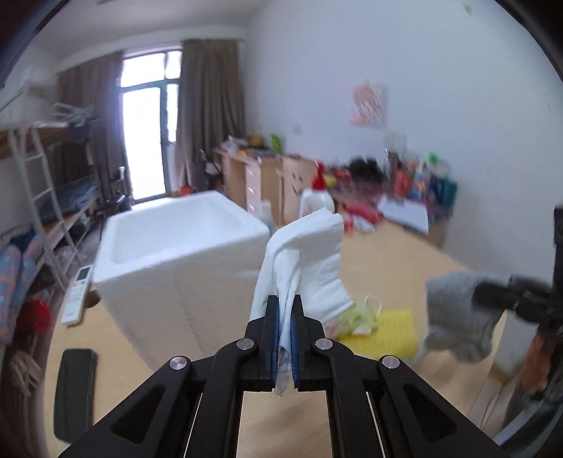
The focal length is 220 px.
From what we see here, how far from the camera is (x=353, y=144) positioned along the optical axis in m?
1.420

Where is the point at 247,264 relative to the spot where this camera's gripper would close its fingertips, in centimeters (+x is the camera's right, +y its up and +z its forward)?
(-3.4, 1.6, 8.0)

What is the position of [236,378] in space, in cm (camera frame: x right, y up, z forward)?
(-1.6, -4.6, 6.4)

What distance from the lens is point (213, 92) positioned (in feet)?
8.798

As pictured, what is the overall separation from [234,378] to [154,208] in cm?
28.2

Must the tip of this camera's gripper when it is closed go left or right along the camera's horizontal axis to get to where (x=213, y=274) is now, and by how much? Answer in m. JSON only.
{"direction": "left", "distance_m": 0.064}

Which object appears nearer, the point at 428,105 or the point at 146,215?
the point at 146,215

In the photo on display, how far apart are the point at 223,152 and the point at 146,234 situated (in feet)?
8.461

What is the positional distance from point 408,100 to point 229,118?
2910 millimetres

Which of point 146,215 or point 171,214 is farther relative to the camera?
point 171,214

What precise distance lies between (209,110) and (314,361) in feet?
12.114

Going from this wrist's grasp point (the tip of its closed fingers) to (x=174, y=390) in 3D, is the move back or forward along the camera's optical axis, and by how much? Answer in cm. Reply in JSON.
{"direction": "back", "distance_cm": 7.9}

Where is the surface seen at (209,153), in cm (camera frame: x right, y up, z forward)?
(-117.7, 145.3, 309.0)

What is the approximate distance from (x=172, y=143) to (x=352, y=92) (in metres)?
2.886

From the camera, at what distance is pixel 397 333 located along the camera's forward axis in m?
0.264

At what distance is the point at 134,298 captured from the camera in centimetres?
15.0

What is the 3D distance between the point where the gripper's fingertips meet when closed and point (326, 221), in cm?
6.4

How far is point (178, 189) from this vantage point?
321.7cm

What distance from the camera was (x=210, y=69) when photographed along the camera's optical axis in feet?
8.026

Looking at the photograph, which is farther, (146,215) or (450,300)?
(146,215)

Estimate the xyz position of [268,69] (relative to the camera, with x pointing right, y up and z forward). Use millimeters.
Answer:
(-186, 2231, 2092)

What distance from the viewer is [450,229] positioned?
3.074 feet

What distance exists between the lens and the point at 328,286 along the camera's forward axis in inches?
5.16

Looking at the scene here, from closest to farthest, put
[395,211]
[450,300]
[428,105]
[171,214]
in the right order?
[450,300] < [171,214] < [395,211] < [428,105]

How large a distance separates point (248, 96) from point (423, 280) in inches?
137.66

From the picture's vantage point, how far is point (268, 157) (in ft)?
5.618

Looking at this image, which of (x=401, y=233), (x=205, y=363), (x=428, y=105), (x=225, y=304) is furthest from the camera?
(x=428, y=105)
